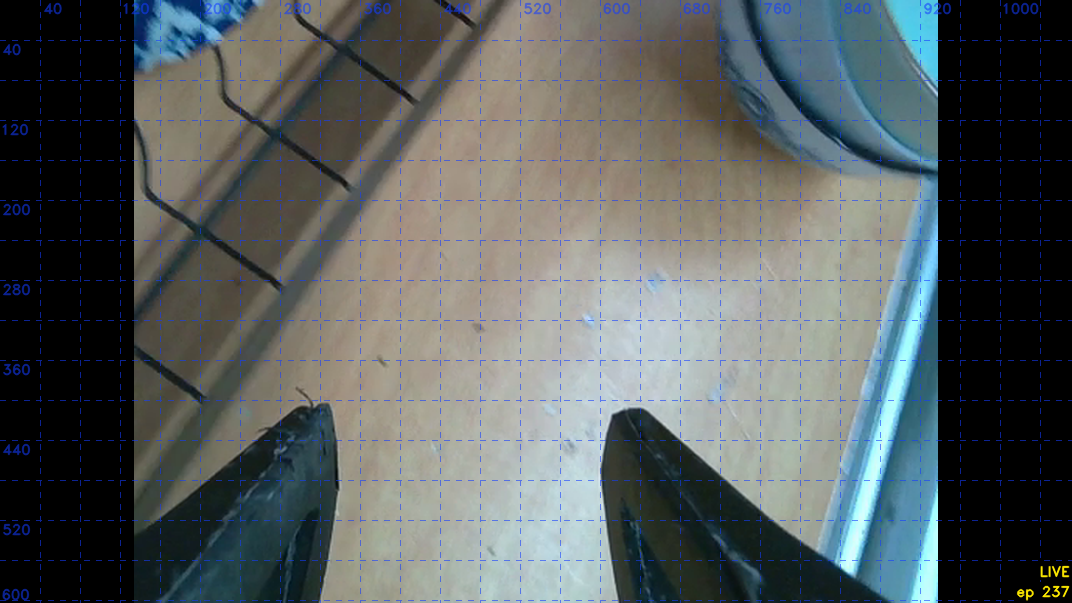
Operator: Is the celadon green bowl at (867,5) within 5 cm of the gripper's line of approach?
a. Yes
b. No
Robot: b
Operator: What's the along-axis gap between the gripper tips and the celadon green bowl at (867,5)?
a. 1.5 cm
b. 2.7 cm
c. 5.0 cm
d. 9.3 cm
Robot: d
